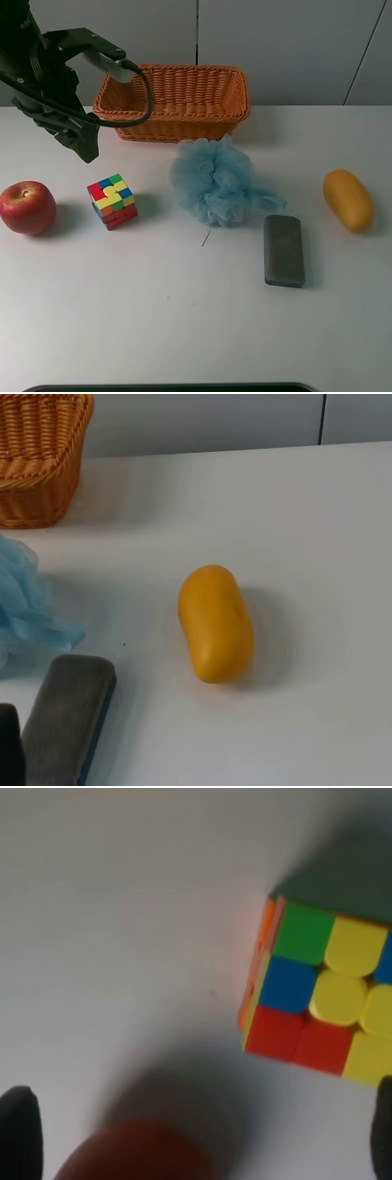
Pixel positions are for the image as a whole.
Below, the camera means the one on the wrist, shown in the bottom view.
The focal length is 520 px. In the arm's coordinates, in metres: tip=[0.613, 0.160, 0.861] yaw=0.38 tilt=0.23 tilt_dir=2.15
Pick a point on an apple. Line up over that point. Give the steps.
Apple: pixel (135, 1158)
Spot straight below the gripper: (200, 989)
Offset right in the image ≈ -0.025 m
Offset up in the image ≈ -0.055 m
Image right, in the arm's axes = (cos(yaw), sin(yaw)) = (cos(0.38), sin(0.38)) = (0.929, 0.371)
Image up, in the arm's axes = (-sin(yaw), cos(yaw)) = (-0.371, 0.929)
Move = offset right × image right + offset up × image up = -0.025 × (0.929, 0.371) + (-0.055) × (-0.371, 0.929) = (-0.003, -0.060) m
Goal = tip + move = (0.613, 0.160) + (-0.003, -0.060) = (0.610, 0.100) m
Length of the move = √((-0.003)² + (-0.060)²) = 0.060 m
Already lined up (within 0.02 m)? 0.060 ≥ 0.02, so no
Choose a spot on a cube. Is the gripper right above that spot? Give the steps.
Cube: pixel (338, 993)
Spot straight below the gripper: (200, 989)
Offset right in the image ≈ 0.051 m
Offset up in the image ≈ 0.011 m
Image right, in the arm's axes = (cos(yaw), sin(yaw)) = (cos(0.38), sin(0.38)) = (0.929, 0.371)
Image up, in the arm's axes = (-sin(yaw), cos(yaw)) = (-0.371, 0.929)
Move = offset right × image right + offset up × image up = 0.051 × (0.929, 0.371) + 0.011 × (-0.371, 0.929) = (0.043, 0.029) m
Goal = tip + move = (0.613, 0.160) + (0.043, 0.029) = (0.656, 0.189) m
Length of the move = √(0.043² + 0.029²) = 0.052 m
Lined up (within 0.02 m)? 0.052 ≥ 0.02, so no
